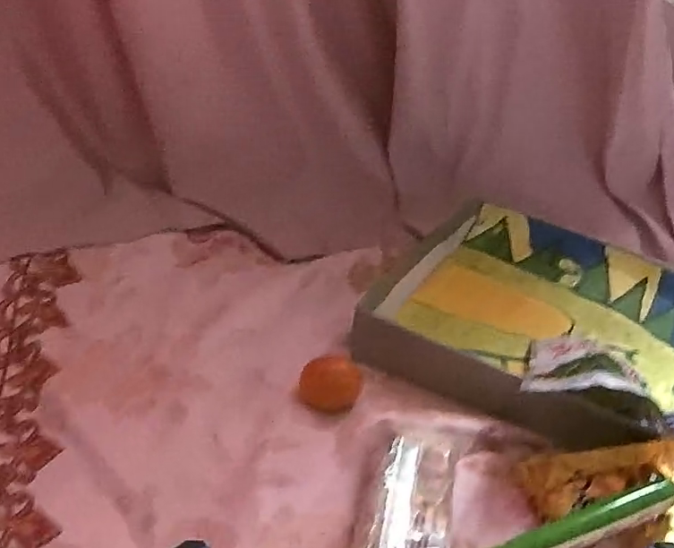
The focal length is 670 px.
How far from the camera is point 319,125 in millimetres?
588

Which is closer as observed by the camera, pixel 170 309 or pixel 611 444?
pixel 611 444

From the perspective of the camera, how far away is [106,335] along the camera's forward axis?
14.77 inches

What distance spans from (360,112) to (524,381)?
1.104 feet

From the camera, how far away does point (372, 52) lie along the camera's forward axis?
1.890 ft

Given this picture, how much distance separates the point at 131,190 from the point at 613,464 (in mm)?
415

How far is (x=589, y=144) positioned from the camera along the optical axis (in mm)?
633

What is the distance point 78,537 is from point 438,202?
1.577ft

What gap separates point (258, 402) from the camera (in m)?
0.36

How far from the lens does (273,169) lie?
0.57m

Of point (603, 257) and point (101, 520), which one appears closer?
point (101, 520)

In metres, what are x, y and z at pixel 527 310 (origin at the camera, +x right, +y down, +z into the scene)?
(0.148, 0.027, 0.504)

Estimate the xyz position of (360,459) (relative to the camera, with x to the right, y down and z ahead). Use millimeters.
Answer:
(11, 96, 335)

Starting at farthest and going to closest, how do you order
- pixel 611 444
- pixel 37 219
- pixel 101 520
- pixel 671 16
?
1. pixel 671 16
2. pixel 37 219
3. pixel 611 444
4. pixel 101 520

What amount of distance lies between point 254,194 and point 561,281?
0.888 feet

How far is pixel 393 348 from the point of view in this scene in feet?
1.31

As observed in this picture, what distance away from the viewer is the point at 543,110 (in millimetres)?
627
